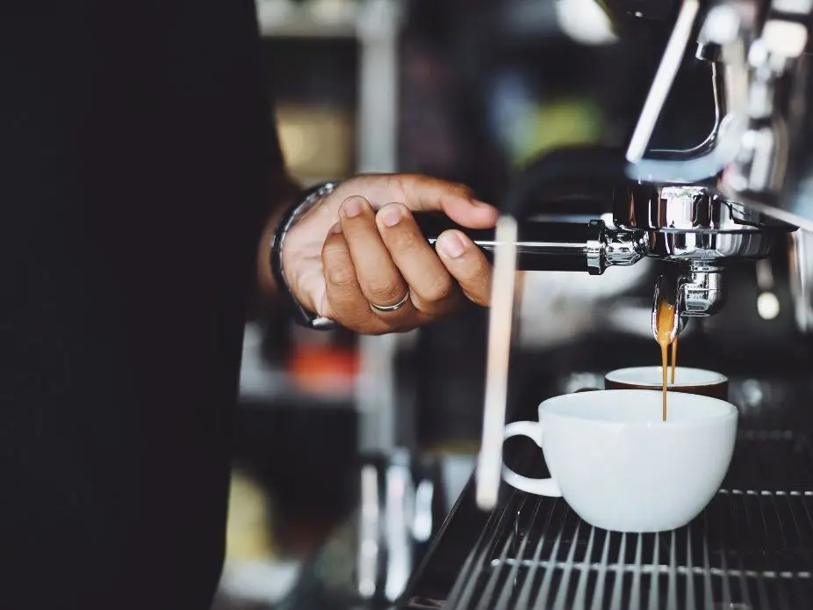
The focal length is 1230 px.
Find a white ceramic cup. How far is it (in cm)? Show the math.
Pixel: (629, 455)
Opposite edges: (504, 467), (733, 453)
Span in pixels = sqrt((733 - 504)^2 + (467 - 453)^2) = 229 px
True span: about 11.0 cm
Distance from the camera = focal length * true span / span in pixels = 1230 * 11.0 / 229 = 59.1 cm
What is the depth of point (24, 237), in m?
0.735
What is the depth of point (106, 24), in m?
0.776
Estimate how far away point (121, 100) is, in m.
0.784
